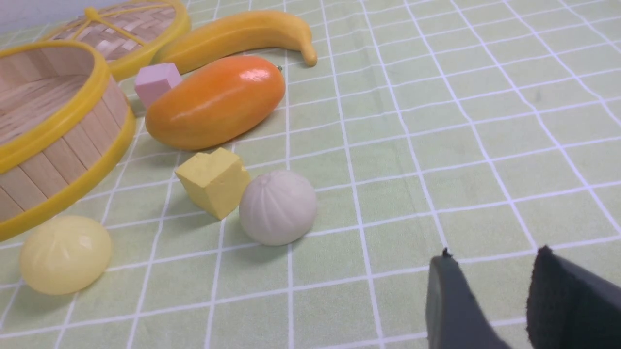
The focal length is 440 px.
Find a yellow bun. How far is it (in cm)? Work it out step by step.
Pixel: (65, 255)
Opposite edges: (65, 216), (65, 293)
Size in the image = 293 - 216 = 77 px
True size ~ 5.0 cm
Distance = focal length * true size / size in the image = 440 * 5.0 / 77 = 28.6 cm
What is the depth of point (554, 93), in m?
0.35
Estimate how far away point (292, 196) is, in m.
0.27
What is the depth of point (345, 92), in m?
0.41
